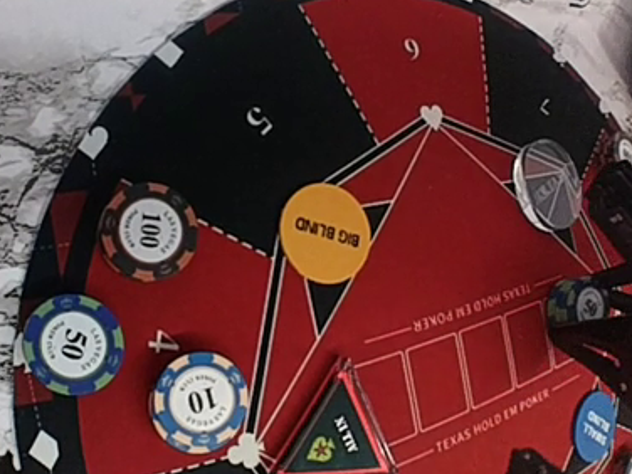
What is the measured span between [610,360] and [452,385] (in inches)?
3.94

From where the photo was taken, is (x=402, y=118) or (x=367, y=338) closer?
(x=367, y=338)

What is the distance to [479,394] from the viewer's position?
1.007ft

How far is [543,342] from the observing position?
33.7cm

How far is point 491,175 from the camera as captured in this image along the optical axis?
33.7cm

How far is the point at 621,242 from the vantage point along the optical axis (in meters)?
0.25

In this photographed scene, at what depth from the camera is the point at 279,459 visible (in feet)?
0.81

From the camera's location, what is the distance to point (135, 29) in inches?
9.93

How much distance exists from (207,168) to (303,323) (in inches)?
3.33

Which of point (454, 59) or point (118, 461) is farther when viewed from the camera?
point (454, 59)

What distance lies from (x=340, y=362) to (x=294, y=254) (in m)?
0.06

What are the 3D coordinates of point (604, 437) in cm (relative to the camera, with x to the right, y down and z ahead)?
(20.2, 14.1, 34.7)

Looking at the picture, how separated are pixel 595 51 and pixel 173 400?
42.8cm

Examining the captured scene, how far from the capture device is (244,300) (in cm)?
25.4

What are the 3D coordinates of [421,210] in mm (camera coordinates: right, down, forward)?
(57, -14, 307)

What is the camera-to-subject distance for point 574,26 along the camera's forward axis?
16.61 inches

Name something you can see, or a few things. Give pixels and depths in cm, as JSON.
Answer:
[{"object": "orange button disc", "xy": [323, 234], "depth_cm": 27.4}]

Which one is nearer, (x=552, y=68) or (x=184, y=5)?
(x=184, y=5)
